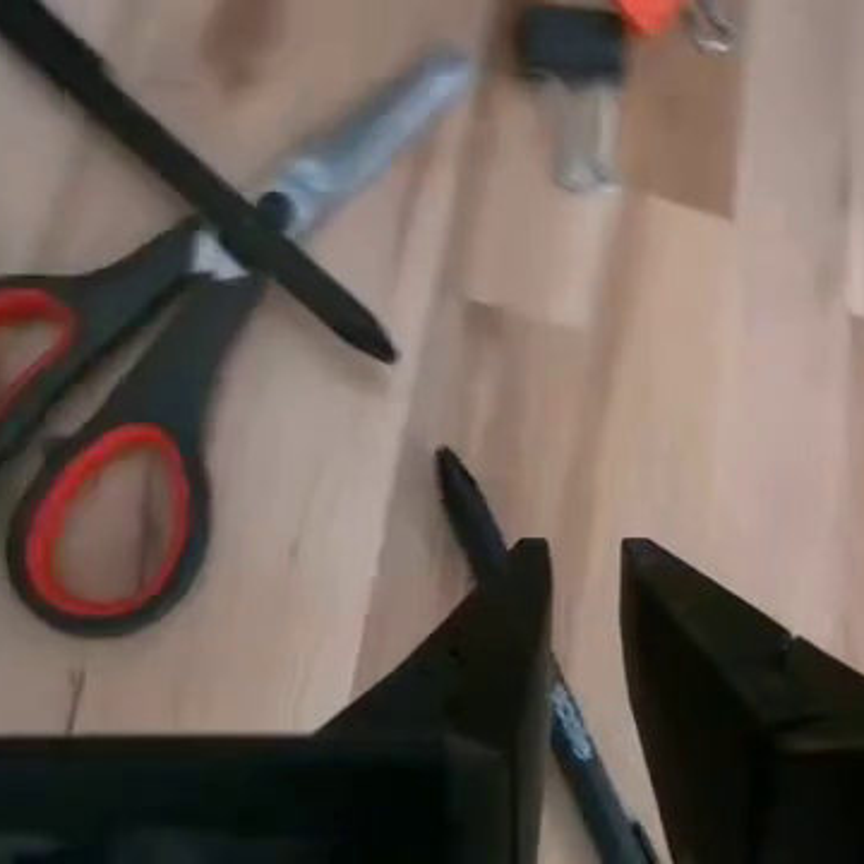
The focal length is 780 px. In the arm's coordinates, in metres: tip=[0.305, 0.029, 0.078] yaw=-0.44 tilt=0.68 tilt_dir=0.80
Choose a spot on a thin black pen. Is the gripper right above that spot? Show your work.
Thin black pen: at (488, 534)
Where the gripper would land: (471, 603)
Error right in the picture ≈ 0.003 m
Error up in the picture ≈ 0.017 m
Picture right, in the arm's axes = (cos(yaw), sin(yaw)) = (cos(-0.44), sin(-0.44)) = (0.905, -0.426)
Picture up, in the arm's axes = (-sin(yaw), cos(yaw)) = (0.426, 0.905)
Move = error right × picture right + error up × picture up = 0.003 × (0.905, -0.426) + 0.017 × (0.426, 0.905) = (0.010, 0.014) m
Goal = tip + move = (0.305, 0.029) + (0.010, 0.014) = (0.315, 0.043) m
Length of the move = √(0.010² + 0.014²) = 0.017 m
Lined up (within 0.02 m)? 0.017 < 0.02, so yes
